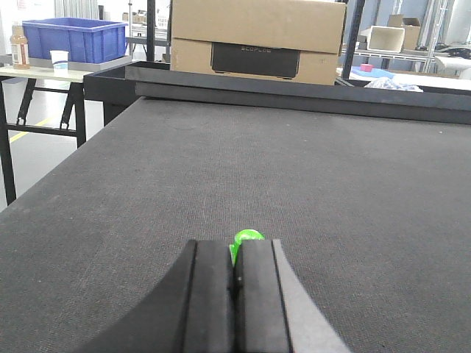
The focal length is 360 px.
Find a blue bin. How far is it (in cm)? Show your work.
Position in the image: (92, 40)
Edge pixels: (25, 36), (125, 43)
Size in pixels = √((125 − 25)² + (43 − 36)²) = 100 px
Actual size ≈ 41.6 cm
Depth = focal length × actual size / size in pixels = 360 × 41.6 / 100 = 149.8 cm
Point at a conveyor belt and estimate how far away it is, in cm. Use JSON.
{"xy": [363, 198], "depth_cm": 51.8}
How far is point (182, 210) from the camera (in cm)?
44.5
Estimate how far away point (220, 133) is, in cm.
75.9
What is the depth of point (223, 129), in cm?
78.3
